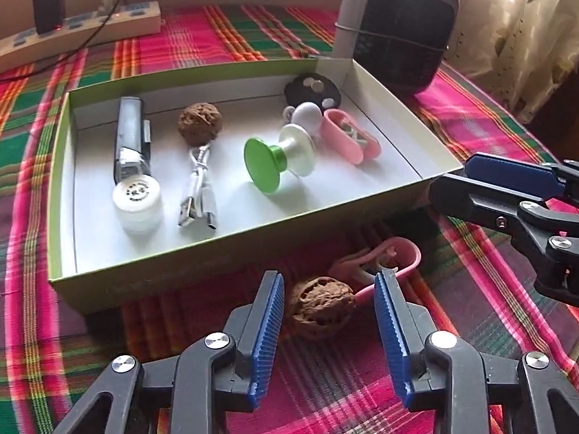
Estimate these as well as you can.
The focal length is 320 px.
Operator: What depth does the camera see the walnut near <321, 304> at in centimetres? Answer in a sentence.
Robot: Measured from the camera, the walnut near <321, 304> is 12.5 centimeters away.
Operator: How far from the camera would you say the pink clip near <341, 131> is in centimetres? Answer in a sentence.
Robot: Relative to the camera, the pink clip near <341, 131> sits at a depth of 22.0 centimeters.
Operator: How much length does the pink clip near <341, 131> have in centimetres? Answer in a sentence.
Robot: The true length of the pink clip near <341, 131>, not its pixel size, is 4.6 centimeters.
